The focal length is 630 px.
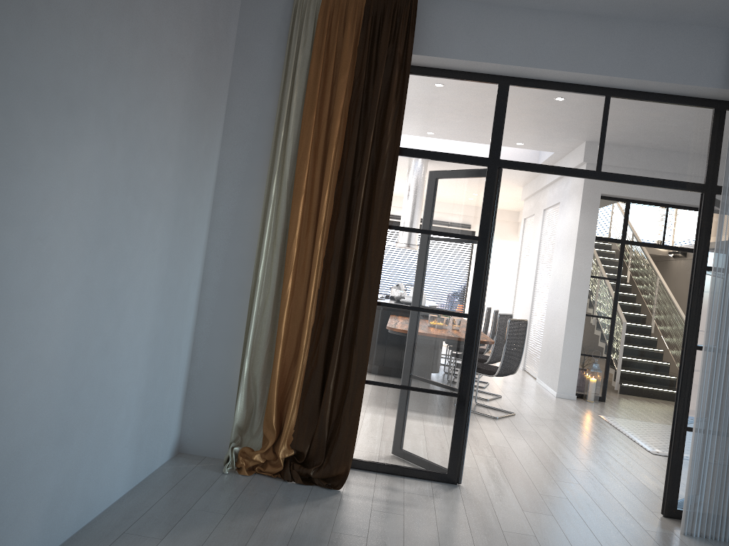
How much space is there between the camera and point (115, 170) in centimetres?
269

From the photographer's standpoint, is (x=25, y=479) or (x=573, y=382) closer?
(x=25, y=479)

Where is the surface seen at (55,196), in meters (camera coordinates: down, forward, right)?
(-0.22, 2.27, -1.11)

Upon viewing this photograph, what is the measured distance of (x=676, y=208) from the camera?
8.33 metres

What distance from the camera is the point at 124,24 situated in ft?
8.54

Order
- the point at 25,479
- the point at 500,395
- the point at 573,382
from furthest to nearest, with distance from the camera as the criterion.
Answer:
the point at 573,382, the point at 500,395, the point at 25,479

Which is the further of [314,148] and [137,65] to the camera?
[314,148]

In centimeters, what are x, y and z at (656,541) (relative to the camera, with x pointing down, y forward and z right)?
(162, 359, 166)

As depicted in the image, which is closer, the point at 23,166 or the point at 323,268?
the point at 23,166

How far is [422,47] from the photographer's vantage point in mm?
3993

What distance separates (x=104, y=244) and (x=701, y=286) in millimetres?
3548

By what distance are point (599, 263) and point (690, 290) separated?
4.43 m

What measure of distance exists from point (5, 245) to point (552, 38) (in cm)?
329

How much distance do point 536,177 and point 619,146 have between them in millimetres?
7297

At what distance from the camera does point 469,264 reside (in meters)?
4.15

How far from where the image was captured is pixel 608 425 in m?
6.77

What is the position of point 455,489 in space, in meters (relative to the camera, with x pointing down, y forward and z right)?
(1.48, 4.02, 0.58)

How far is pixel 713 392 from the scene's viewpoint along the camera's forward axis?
3781 mm

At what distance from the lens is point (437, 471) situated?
13.5 feet

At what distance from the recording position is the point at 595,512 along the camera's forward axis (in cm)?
394

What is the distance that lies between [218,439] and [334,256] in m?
1.39

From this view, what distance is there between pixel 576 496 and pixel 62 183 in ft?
12.0

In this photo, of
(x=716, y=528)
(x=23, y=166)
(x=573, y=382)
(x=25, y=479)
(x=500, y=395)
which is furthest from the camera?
(x=573, y=382)
